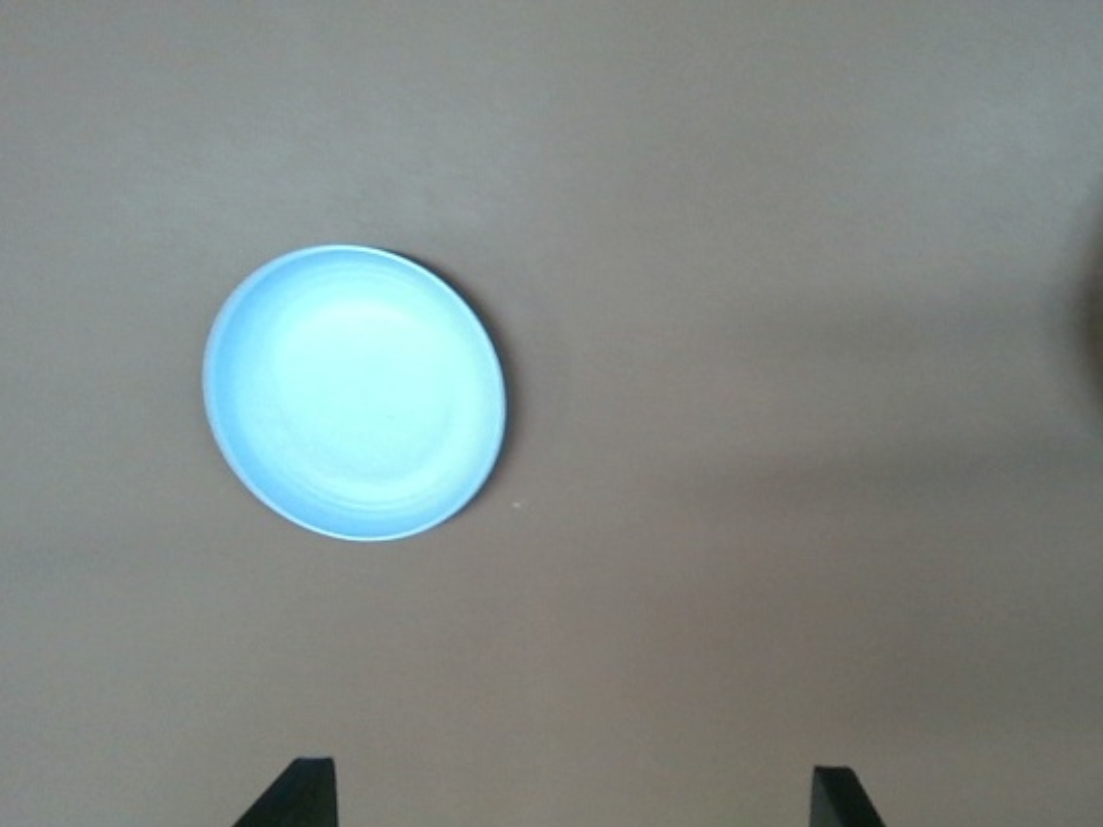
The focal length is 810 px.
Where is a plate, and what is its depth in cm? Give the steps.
Location: (354, 379)
Edge pixels: (204, 392), (503, 392)
Size in pixels = 503 − 204 = 299 px
True size ≈ 20.1 cm
Depth = focal length × true size / size in pixels = 810 × 20.1 / 299 = 54.5 cm
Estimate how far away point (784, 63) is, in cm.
49.7
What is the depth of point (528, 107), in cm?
50.5
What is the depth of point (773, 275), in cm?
53.5
